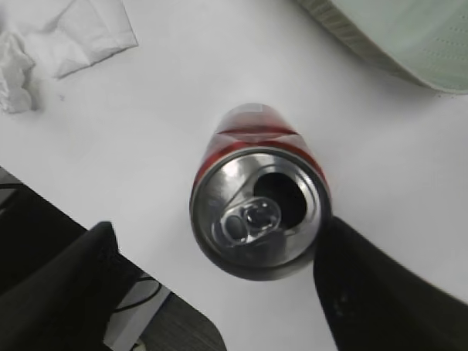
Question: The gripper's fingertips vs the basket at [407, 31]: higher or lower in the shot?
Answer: Lower

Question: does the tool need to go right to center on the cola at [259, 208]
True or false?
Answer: True

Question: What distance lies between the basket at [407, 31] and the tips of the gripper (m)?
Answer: 0.209 meters

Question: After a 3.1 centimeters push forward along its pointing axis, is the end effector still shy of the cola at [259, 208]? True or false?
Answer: False

